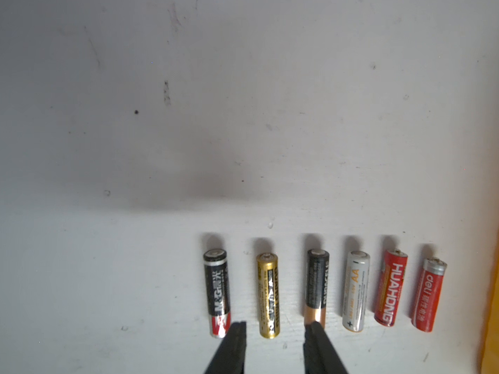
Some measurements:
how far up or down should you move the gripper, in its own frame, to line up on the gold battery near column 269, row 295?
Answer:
down 2.4 cm
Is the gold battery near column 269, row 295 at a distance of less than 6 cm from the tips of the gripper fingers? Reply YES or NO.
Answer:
YES
